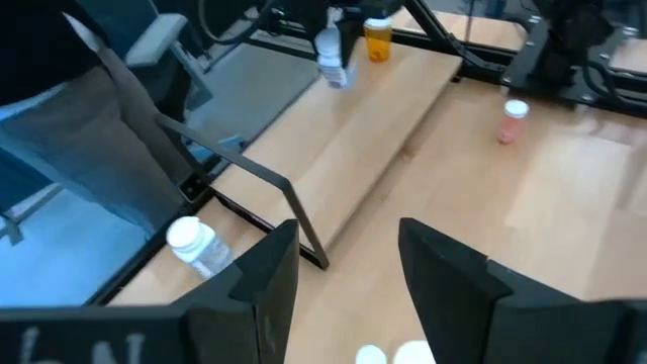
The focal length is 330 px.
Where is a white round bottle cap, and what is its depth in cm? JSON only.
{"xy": [183, 233], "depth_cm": 37.9}
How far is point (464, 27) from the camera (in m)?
0.64
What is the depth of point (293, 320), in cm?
37.8
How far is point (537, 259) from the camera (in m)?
0.37
